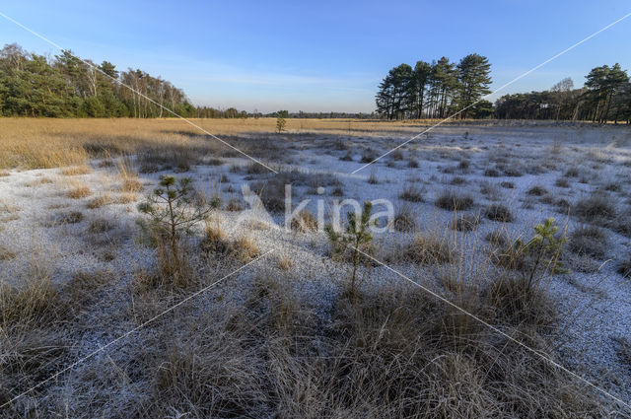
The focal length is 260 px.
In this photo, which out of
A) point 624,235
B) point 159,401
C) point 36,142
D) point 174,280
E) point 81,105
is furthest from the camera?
point 81,105

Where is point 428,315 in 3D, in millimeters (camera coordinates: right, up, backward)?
(811, -765, -1864)

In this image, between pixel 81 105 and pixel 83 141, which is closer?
pixel 83 141

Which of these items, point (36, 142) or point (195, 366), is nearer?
point (195, 366)

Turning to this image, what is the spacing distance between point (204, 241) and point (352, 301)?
72.8 inches

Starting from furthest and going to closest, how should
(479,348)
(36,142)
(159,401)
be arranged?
(36,142) > (479,348) > (159,401)

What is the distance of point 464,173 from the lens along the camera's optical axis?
7680mm

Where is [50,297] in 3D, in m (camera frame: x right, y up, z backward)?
(-1.92, -0.64, -1.88)

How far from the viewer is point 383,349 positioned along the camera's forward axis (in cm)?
151

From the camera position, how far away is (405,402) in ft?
4.32

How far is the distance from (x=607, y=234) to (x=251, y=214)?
4.85m

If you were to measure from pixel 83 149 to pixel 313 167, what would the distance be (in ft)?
23.9

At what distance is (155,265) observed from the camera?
248 centimetres

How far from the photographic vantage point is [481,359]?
1.49 metres

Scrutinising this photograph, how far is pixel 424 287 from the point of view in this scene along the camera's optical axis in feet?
6.75

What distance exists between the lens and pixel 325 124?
114 feet

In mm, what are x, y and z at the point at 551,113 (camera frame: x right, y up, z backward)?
(35521, 14386, -39031)

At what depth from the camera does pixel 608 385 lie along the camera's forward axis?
4.53ft

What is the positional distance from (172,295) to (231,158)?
7811mm

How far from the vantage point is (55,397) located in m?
1.30

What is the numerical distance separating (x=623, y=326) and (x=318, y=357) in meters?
2.15

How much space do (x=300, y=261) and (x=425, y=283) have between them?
4.07ft

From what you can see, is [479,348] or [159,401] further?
[479,348]
